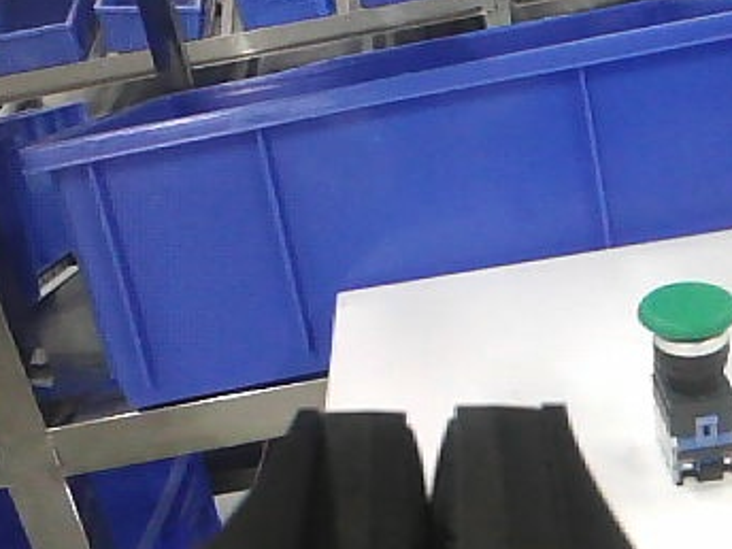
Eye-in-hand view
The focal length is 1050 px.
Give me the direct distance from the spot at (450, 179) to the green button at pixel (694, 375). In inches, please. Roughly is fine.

10 inches

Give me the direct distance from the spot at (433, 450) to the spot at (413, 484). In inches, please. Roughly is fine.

14 inches

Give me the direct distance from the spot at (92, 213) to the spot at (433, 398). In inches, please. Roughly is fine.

10 inches

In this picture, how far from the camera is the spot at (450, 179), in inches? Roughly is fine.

24 inches

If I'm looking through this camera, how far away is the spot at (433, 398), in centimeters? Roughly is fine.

50 centimeters

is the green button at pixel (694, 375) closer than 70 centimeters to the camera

Yes

